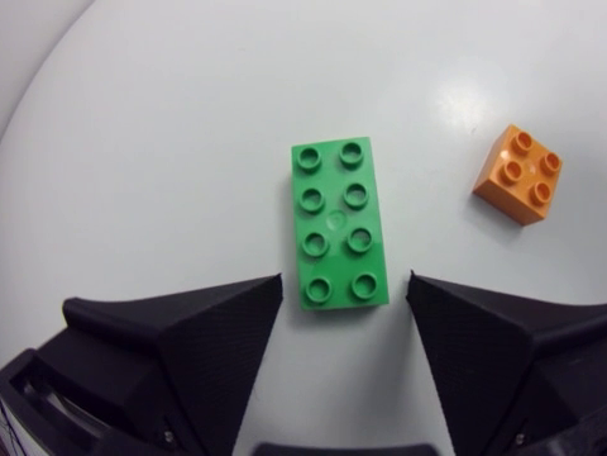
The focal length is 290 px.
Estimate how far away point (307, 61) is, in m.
0.144
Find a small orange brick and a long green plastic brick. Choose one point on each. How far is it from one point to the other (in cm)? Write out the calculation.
Small orange brick: pixel (515, 185), depth: about 10.1 cm
Long green plastic brick: pixel (335, 198), depth: about 10.5 cm
Difference in the image plane: about 7.2 cm
Depth difference = 10.5 - 10.1 = 0.4 cm
Straight-line distance = sqrt(difference in the image plane^2 + depth difference^2) = sqrt(7.2^2 + 0.4^2) = 7.2 cm
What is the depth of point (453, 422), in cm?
7.0
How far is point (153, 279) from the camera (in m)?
0.126
